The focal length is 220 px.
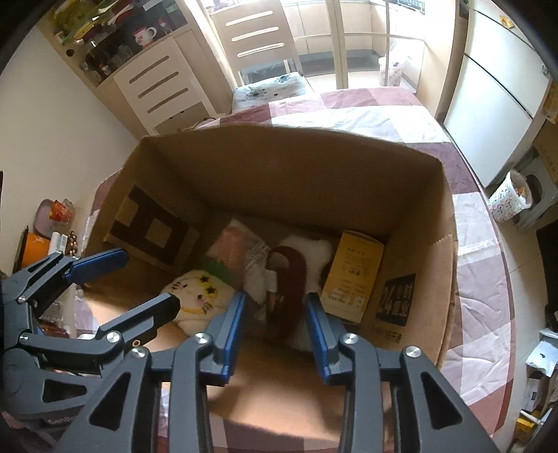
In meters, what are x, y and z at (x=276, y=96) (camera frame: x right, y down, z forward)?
(0.008, -0.674, 0.830)

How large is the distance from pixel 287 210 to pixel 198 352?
16.2 centimetres

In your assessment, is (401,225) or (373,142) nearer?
(373,142)

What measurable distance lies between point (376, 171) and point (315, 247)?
104mm

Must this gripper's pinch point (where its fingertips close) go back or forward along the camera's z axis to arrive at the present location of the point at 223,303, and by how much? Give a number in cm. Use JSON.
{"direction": "forward", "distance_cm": 5.5}

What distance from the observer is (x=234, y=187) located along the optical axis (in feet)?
0.648

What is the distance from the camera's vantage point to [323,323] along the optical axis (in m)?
0.090

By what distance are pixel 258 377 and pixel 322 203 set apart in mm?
143

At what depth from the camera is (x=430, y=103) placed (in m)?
1.019

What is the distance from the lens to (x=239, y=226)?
24.9 centimetres

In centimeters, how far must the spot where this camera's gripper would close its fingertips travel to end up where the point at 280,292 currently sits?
8.2

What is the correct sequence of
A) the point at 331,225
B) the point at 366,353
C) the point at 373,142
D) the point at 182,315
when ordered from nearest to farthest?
1. the point at 366,353
2. the point at 373,142
3. the point at 182,315
4. the point at 331,225

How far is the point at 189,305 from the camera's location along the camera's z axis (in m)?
0.175

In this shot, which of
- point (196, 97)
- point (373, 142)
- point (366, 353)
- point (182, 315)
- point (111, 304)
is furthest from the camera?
point (196, 97)

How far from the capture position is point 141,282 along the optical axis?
0.193m

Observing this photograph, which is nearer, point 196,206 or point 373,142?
point 373,142

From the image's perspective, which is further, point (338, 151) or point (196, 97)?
point (196, 97)

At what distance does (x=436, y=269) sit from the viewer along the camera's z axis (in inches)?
3.26

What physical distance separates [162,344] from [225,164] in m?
0.144

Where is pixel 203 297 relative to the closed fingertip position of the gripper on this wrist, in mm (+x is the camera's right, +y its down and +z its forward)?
(-65, 14, 52)

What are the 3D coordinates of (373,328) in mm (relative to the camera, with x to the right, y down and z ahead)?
(74, 65, 139)

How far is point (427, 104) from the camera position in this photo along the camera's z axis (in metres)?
1.064

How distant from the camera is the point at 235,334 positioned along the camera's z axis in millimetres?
89

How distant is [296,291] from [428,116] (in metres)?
0.404

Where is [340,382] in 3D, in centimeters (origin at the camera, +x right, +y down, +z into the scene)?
(2.5, 5.4, 6.6)

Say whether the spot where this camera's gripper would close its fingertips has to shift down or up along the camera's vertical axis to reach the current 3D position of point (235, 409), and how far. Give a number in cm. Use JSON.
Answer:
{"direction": "down", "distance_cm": 4.8}

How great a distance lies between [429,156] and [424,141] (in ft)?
0.912
